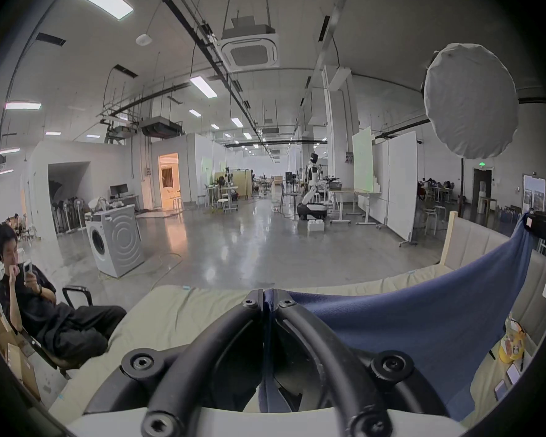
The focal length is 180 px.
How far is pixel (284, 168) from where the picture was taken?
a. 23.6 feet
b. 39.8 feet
a
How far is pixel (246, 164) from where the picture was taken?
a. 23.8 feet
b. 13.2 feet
a
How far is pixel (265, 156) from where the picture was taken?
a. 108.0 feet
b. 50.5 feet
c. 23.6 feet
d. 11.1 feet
c
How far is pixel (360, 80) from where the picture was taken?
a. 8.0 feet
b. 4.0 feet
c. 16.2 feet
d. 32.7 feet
c
